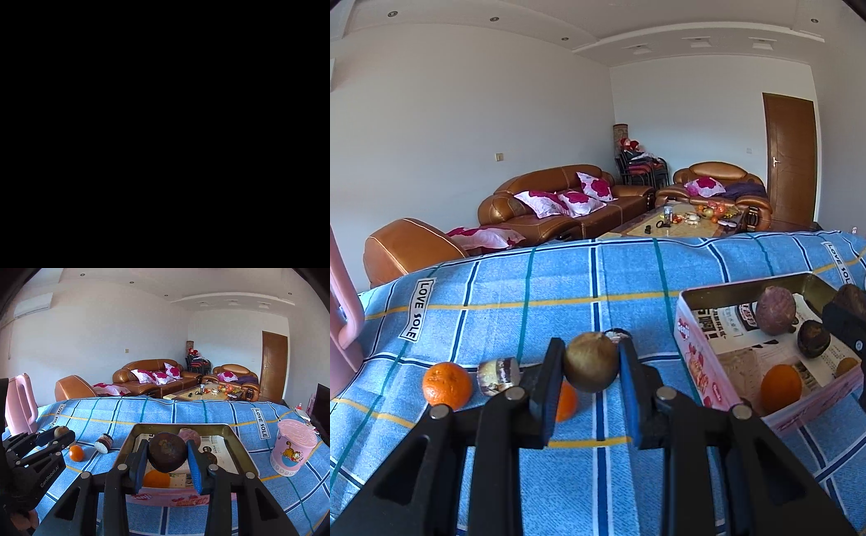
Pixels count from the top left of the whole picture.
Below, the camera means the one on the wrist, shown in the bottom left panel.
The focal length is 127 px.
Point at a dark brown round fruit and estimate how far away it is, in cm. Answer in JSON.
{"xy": [167, 453], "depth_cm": 10.0}
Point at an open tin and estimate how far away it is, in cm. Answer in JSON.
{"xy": [237, 445], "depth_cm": 20.0}
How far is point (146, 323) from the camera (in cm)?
260.6
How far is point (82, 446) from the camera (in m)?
0.240
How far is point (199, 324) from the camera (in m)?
3.608
